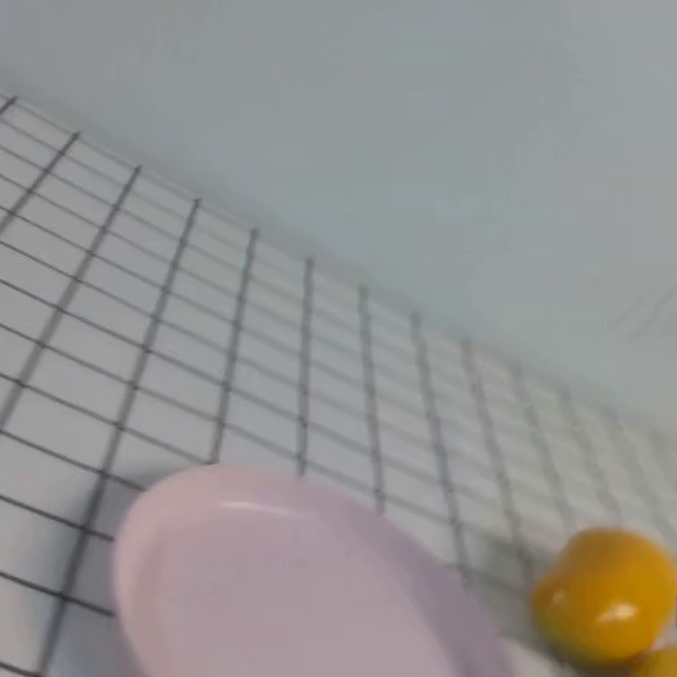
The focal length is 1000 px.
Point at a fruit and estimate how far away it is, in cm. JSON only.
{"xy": [603, 604], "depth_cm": 50.4}
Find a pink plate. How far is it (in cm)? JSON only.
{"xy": [279, 608], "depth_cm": 42.9}
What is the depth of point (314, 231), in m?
0.789
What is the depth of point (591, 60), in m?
0.719
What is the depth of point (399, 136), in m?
0.747
